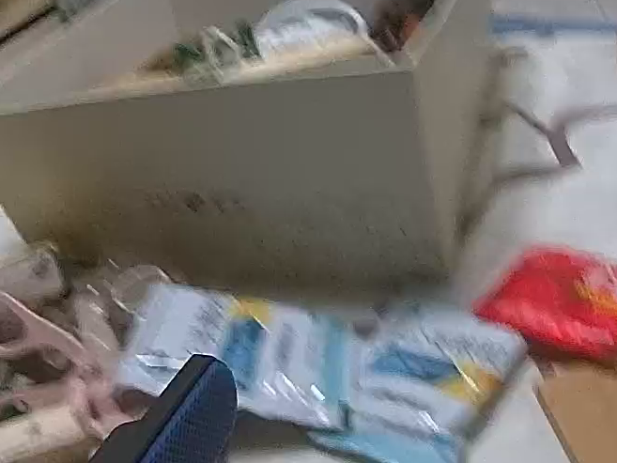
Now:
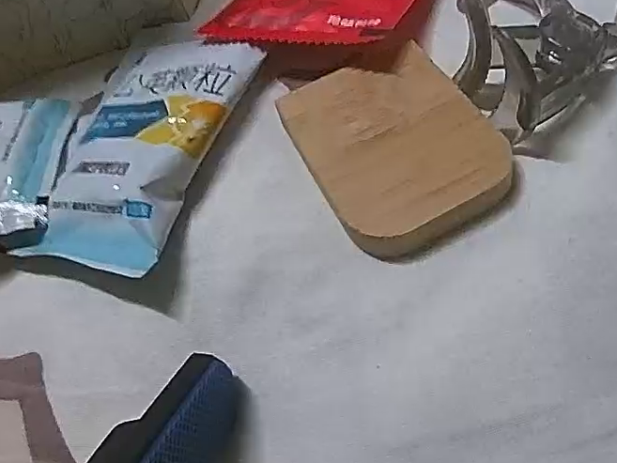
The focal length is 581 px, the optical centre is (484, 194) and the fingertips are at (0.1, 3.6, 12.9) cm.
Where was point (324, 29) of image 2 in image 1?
[572, 336]
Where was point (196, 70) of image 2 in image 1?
[474, 340]
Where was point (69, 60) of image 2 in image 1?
[334, 280]
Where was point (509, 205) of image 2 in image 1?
out of view
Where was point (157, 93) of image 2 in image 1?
[444, 352]
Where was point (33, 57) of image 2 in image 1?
[303, 269]
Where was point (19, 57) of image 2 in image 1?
[290, 265]
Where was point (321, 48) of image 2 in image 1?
[568, 348]
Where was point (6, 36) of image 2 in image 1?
[286, 247]
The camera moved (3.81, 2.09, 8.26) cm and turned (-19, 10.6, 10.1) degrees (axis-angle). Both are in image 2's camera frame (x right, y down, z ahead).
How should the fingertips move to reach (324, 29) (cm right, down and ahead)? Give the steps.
Match in image 1: (572, 336)
Lens distortion: too large to triangulate
Depth by eye ≈ 14.9 cm
Right of the camera ≈ -4.3 cm
Down from the camera ≈ -4.5 cm
Offset = (right, down, depth) - fingertips = (-4.3, -4.5, 14.9) - (0.1, 3.6, 12.9) = (-4.4, -8.1, 2.0) cm
Would closing now pinch that exact spot? no
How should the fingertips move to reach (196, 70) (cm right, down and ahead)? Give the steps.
Match in image 1: (474, 340)
Lens distortion: too large to triangulate
Depth by eye ≈ 14.4 cm
Right of the camera ≈ -8.0 cm
Down from the camera ≈ -3.4 cm
Offset = (right, down, depth) - fingertips = (-8.0, -3.4, 14.4) - (0.1, 3.6, 12.9) = (-8.1, -7.0, 1.5) cm
Would closing now pinch that exact spot? no
